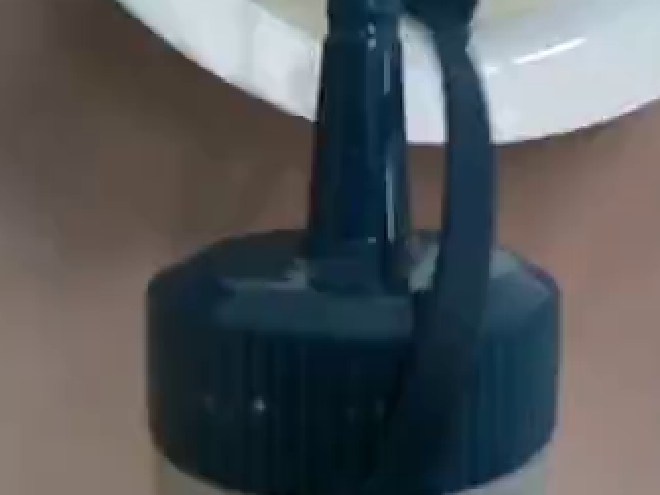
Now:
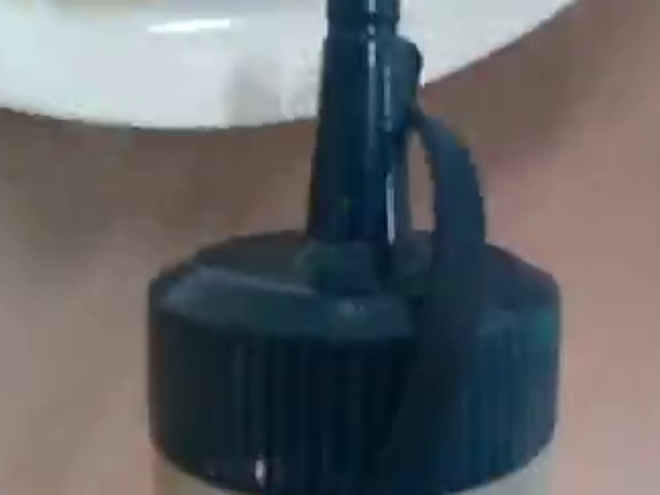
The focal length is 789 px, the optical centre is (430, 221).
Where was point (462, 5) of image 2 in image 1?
[659, 50]
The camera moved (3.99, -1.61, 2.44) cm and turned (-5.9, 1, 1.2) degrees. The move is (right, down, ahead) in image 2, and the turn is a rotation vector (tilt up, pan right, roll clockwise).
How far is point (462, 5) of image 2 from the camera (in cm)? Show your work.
In image 1: (659, 50)
Lens distortion: small
With the camera's turn undone = (659, 50) rotated by (5.9, -1, -1.2) degrees = (646, -41)
Shift in x = 646 − 462 = 184 px
Pixels from centre = 646 − 430 = 216 px
Depth = (focal length × move right − pixels from centre × move ahead) / shift = (789 × 3.99 − 216 × 2.44) / 184 = (3148.11 − 527.04) / 184 = 2621.07 / 184 = 14.2 cm
